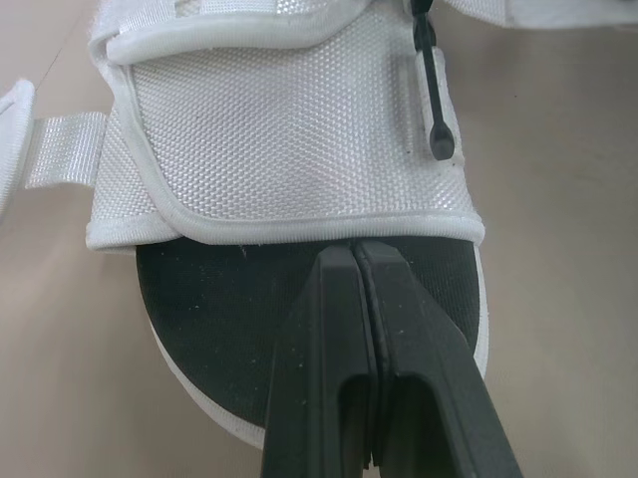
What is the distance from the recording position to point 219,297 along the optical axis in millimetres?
103

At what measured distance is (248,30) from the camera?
0.100 m

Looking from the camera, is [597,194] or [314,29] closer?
[314,29]

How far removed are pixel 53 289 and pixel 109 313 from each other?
0.033 m

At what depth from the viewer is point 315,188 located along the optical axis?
9.5cm

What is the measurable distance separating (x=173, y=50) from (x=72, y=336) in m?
0.102

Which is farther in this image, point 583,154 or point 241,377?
point 583,154

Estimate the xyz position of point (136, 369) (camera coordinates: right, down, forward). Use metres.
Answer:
(-0.058, 0.041, 0.120)

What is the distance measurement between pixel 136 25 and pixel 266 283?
83 millimetres

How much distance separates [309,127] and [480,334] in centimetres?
6.8

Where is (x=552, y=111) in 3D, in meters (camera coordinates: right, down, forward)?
(0.087, -0.048, 0.145)

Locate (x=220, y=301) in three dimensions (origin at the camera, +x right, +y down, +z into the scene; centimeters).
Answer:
(-2.7, 1.6, 10.3)

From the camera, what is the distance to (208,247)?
10.5 centimetres

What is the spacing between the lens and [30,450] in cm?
11.4

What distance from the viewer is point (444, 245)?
98mm

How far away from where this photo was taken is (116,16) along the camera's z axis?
114 millimetres

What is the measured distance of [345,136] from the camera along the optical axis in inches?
3.85

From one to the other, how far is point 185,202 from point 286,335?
0.055m

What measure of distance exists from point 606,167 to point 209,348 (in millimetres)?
136

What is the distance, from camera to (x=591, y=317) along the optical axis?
0.334 feet

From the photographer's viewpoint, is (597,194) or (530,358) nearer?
(530,358)
